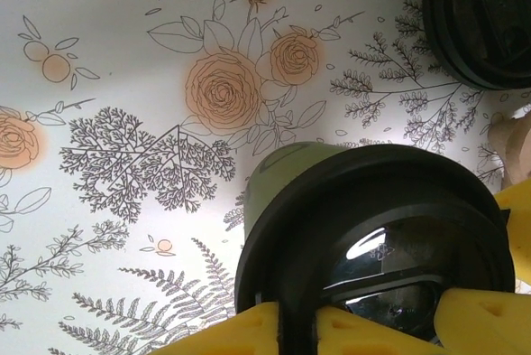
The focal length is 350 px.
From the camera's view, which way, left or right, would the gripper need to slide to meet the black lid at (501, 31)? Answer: Right.
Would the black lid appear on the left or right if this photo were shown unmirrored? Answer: Right.
